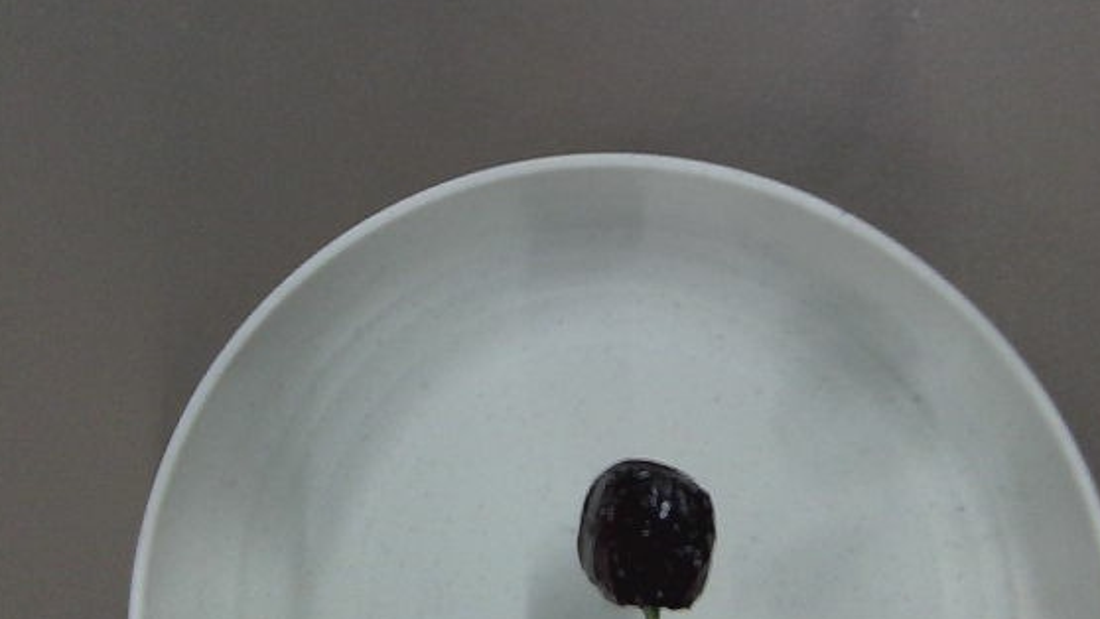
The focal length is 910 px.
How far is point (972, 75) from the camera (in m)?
0.213
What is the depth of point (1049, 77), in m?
0.211
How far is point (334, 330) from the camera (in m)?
0.202
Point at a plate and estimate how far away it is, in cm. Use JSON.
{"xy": [363, 596], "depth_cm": 21.1}
